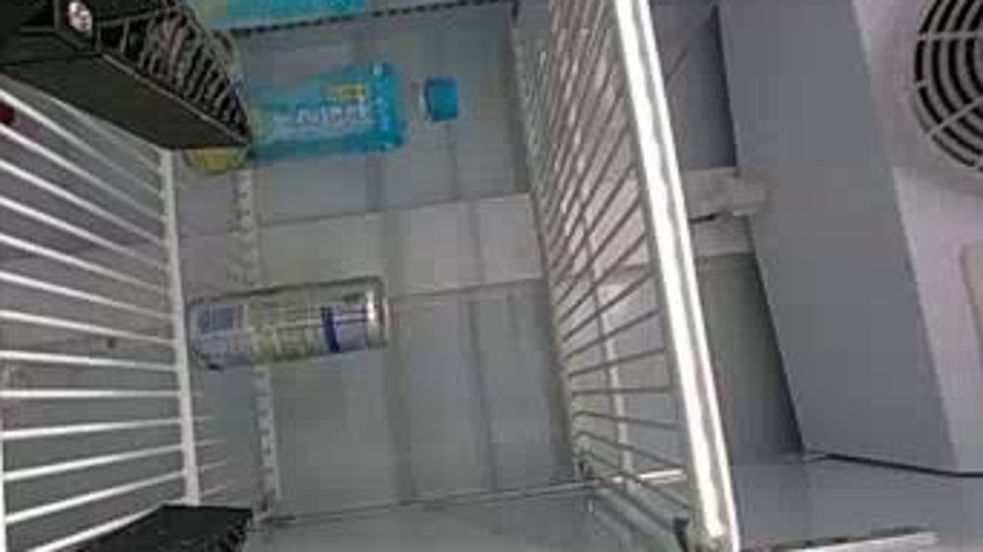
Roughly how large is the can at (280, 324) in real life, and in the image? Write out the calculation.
Physical size ~ 13.3 cm
Opposite edges: (189, 338), (386, 310)
Size in pixels = sqrt((386 - 189)**2 + (338 - 310)**2) = 199 px
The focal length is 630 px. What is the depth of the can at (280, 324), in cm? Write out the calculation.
Distance = focal length * physical size / size in pixels = 630 * 13.3 / 199 = 42.1 cm
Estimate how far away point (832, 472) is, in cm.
44.4
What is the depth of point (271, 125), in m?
0.450
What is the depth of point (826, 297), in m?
0.485
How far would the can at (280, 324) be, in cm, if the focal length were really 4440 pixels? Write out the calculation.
Distance = focal length * physical size / size in pixels = 4440 * 13.3 / 199 = 296.7 cm
